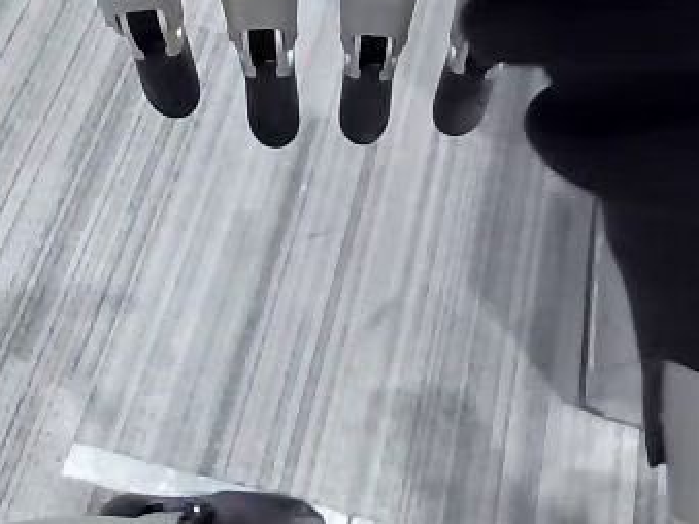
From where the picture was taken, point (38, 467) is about 54.9 cm away.
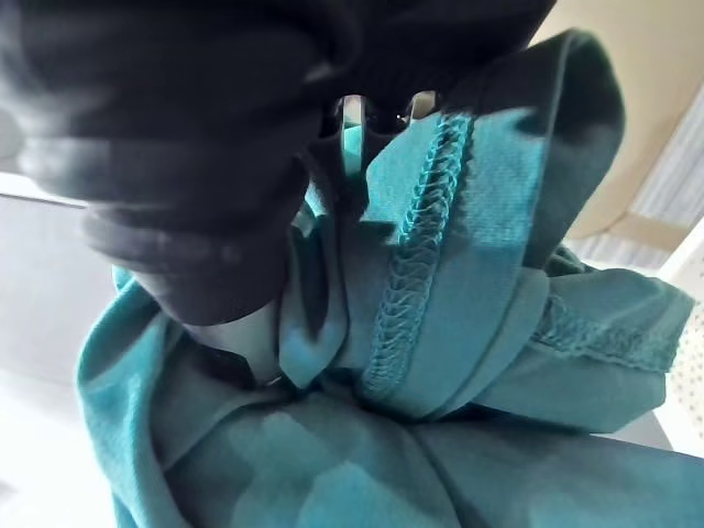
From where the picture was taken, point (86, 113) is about 4.8 cm away.
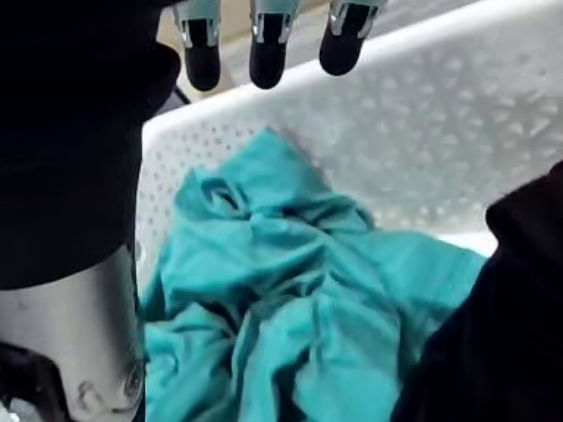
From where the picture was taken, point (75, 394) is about 6.1 cm away.
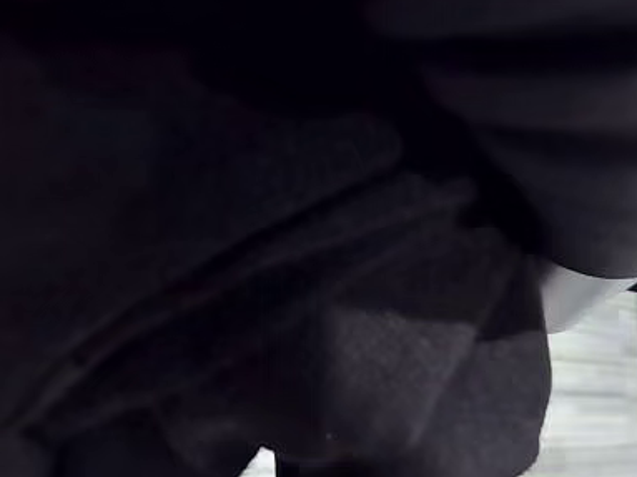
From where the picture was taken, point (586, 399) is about 95.5 cm away.
